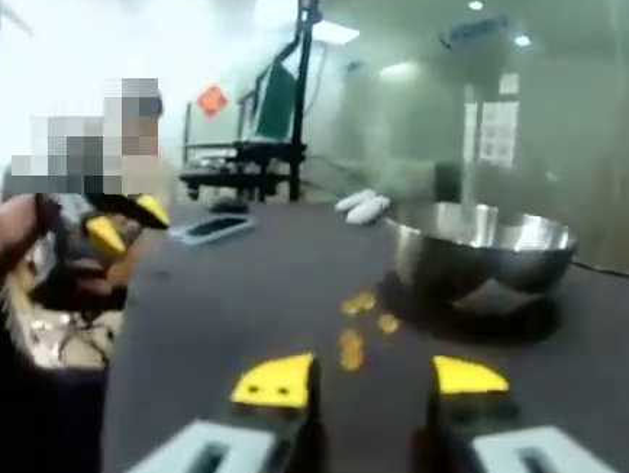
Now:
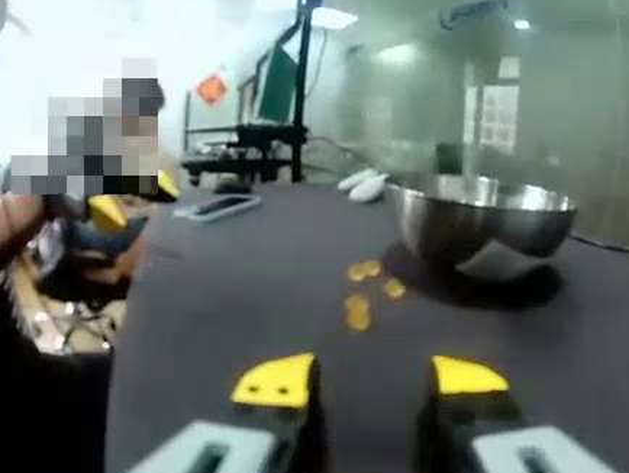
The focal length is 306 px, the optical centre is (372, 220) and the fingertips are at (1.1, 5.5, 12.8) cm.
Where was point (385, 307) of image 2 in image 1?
[380, 342]
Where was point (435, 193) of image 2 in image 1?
[432, 227]
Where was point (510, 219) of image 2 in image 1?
[508, 259]
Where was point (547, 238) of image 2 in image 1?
[545, 276]
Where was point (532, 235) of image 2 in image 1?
[530, 274]
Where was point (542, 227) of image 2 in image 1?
[540, 265]
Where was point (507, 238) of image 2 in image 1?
[505, 277]
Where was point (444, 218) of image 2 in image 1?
[440, 256]
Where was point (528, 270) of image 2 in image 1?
[526, 303]
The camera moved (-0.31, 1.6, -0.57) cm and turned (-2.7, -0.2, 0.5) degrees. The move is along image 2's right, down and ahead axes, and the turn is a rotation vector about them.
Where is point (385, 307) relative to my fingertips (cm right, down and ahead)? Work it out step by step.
Same point in image 1: (380, 342)
Lens distortion: too large to triangulate
Depth ≈ 23.6 cm
Right of the camera ≈ 1.1 cm
Down from the camera ≈ 6.9 cm
From the fingertips = (right, down, depth) - fingertips = (1.1, 6.9, 23.6) - (1.1, 5.5, 12.8) = (0.0, 1.4, 10.8) cm
Between the fingers? no
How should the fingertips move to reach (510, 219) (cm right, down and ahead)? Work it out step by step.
Same point in image 1: (508, 259)
Lens distortion: too large to triangulate
Depth ≈ 20.1 cm
Right of the camera ≈ 9.8 cm
Down from the camera ≈ 0.0 cm
From the fingertips = (right, down, depth) - fingertips = (9.8, 0.0, 20.1) - (1.1, 5.5, 12.8) = (8.7, -5.5, 7.3) cm
Between the fingers? no
